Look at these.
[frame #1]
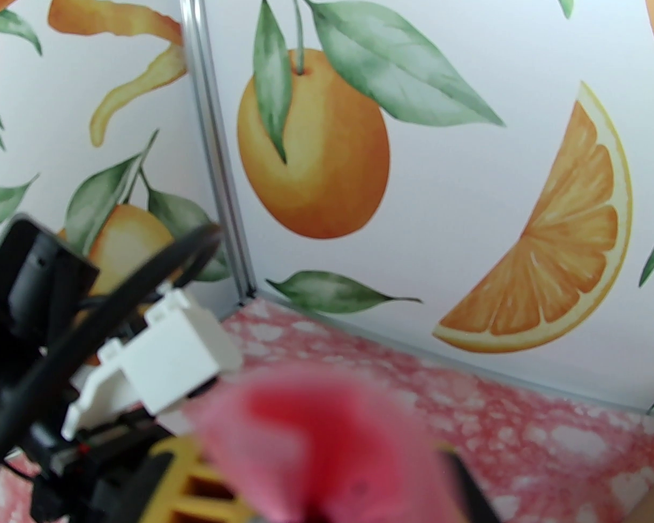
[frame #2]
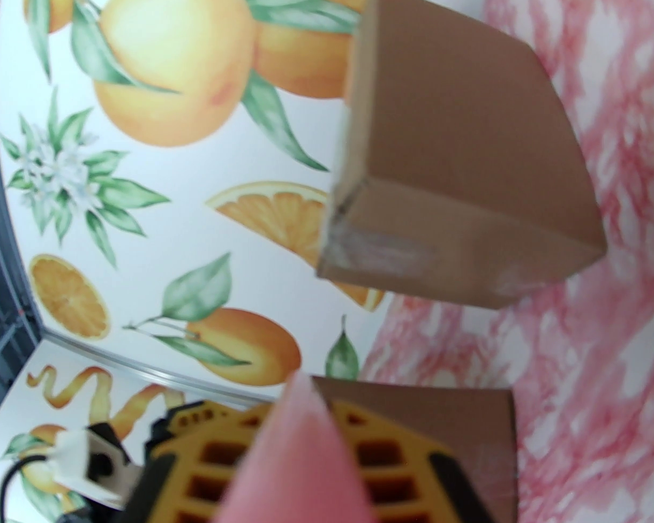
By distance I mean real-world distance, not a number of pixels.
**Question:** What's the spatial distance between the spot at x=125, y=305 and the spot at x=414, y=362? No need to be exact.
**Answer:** 66 cm

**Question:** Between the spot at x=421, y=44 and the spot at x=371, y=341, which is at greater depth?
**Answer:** The spot at x=371, y=341

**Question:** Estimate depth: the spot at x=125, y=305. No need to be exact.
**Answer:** 74 cm

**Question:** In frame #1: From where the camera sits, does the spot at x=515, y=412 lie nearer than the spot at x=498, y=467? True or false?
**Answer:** False

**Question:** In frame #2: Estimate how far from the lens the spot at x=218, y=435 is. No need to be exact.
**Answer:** 7 cm

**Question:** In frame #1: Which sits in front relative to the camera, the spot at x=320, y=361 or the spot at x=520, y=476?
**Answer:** The spot at x=520, y=476

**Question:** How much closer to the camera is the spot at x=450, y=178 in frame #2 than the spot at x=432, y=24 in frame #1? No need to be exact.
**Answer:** 14 cm

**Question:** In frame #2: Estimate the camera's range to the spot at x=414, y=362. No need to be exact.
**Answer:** 46 cm

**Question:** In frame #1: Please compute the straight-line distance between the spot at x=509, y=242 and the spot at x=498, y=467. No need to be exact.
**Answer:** 25 cm

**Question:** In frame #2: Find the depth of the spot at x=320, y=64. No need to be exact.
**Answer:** 45 cm

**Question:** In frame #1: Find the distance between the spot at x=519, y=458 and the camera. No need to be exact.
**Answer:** 29 cm

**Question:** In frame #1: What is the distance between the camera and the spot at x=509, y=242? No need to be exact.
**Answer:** 36 cm

